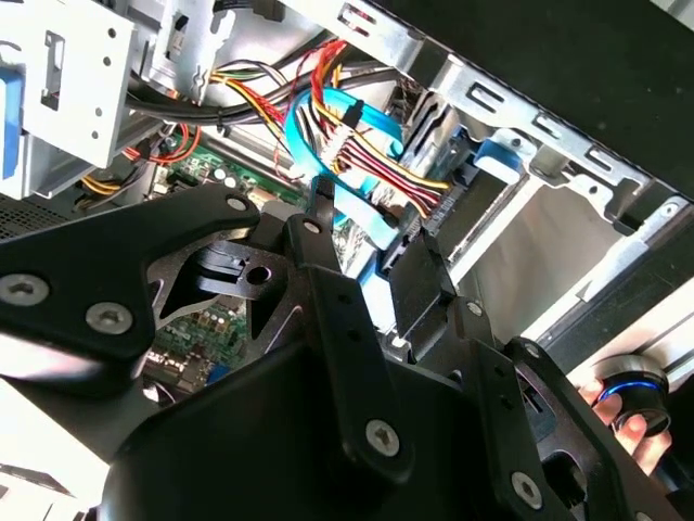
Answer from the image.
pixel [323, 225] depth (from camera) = 0.119 m
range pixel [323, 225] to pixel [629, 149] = 0.102 m
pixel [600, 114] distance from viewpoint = 0.132 m
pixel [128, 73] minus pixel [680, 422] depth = -0.518 m
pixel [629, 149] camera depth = 0.137 m
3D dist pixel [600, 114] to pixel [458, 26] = 0.052 m
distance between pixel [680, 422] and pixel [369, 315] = 0.828 m
